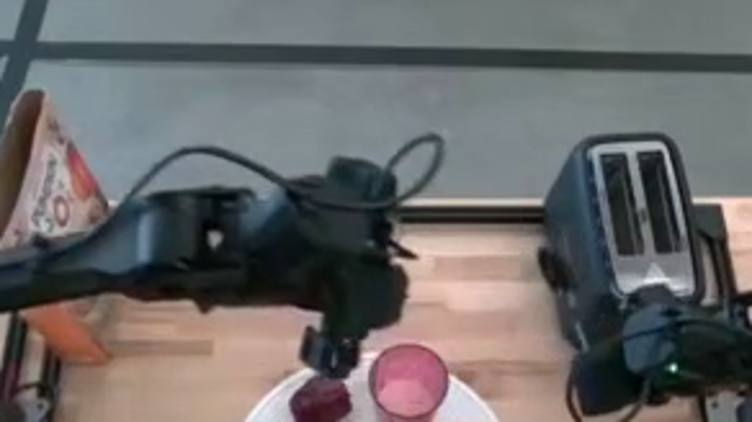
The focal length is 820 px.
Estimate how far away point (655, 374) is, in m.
0.783
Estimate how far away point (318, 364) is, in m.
0.724
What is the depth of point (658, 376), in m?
0.782
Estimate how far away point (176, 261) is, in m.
0.572
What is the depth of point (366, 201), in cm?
67.6
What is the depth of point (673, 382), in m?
0.771
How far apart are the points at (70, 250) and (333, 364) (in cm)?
23.6
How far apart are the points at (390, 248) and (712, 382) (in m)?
0.332
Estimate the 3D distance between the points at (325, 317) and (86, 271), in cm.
21.3
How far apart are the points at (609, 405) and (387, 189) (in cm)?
29.5
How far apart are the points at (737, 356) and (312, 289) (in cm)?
36.2
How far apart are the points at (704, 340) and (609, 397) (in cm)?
11.6
